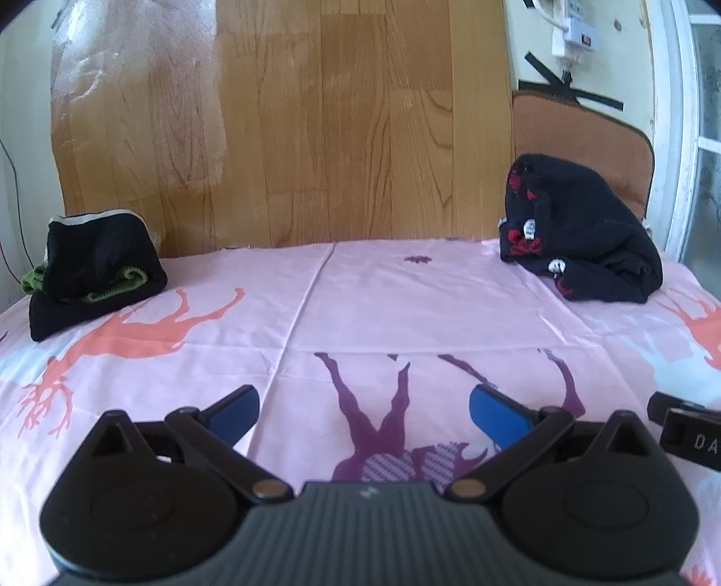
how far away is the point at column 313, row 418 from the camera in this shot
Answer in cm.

17.4 cm.

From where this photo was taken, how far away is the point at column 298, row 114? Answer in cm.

38.4 cm.

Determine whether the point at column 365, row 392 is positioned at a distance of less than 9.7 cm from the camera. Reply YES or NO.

NO.

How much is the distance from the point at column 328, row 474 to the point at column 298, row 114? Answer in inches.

16.4 in.

